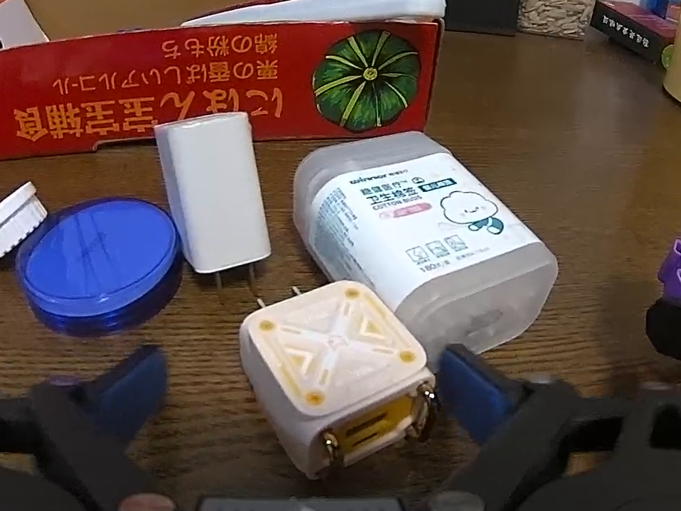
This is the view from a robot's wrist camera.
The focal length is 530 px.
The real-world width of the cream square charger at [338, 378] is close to 4.7 centimetres.
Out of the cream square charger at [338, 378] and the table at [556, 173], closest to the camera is the cream square charger.
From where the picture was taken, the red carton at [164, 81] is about 26.5 centimetres away.
